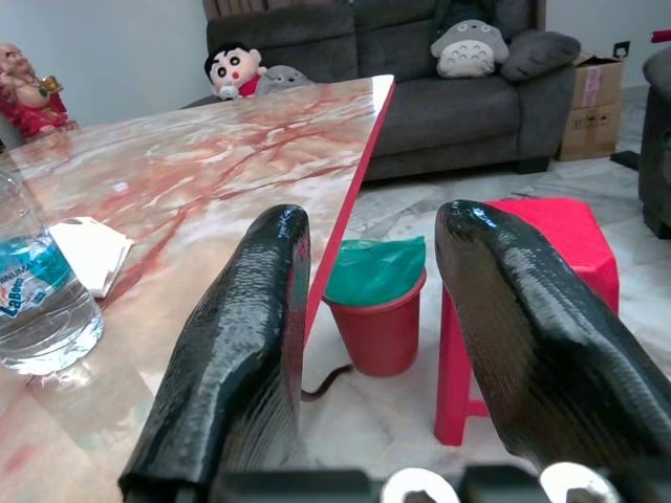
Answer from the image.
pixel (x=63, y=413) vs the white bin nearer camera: Not in view
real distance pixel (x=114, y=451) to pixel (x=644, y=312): 1.154 meters
